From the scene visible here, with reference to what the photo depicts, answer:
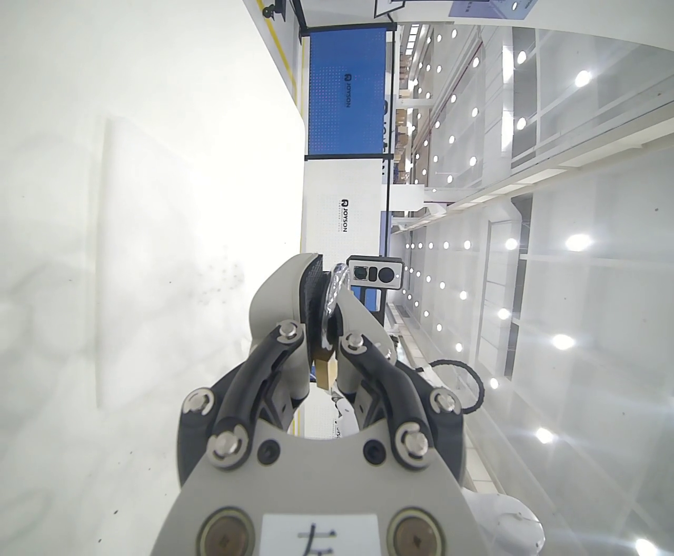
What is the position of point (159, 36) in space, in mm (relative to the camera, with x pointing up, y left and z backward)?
(189, 131, -178)

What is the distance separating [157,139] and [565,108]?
4.656 meters

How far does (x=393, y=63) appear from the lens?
2677 millimetres

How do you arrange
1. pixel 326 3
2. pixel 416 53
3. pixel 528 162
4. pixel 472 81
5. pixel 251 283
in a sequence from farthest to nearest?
1. pixel 416 53
2. pixel 472 81
3. pixel 528 162
4. pixel 326 3
5. pixel 251 283

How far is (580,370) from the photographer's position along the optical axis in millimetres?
2984

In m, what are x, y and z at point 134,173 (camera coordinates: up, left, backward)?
(0.076, 0.140, -0.175)

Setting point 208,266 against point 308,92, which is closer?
point 208,266

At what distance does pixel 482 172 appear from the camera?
437.2 centimetres

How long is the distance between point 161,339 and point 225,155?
215mm

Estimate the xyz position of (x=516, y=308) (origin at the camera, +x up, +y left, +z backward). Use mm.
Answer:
(-510, -3188, -4128)

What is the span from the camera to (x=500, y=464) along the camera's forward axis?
409.2 centimetres

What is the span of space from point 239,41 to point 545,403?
499.7 cm

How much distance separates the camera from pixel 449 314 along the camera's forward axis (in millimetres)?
5866

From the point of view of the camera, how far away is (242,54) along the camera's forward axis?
0.304 meters

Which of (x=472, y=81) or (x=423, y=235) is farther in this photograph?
(x=423, y=235)

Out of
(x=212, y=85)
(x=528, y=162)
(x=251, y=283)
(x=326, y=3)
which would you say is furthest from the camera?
(x=528, y=162)

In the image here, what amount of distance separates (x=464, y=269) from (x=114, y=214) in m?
6.086

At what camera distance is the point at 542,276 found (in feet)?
11.704

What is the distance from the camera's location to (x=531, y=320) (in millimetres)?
3752

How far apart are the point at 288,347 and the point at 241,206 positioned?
30.2 cm

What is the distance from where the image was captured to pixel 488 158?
416.4cm

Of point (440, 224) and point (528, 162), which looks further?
point (440, 224)

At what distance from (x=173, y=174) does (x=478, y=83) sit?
595.6 cm
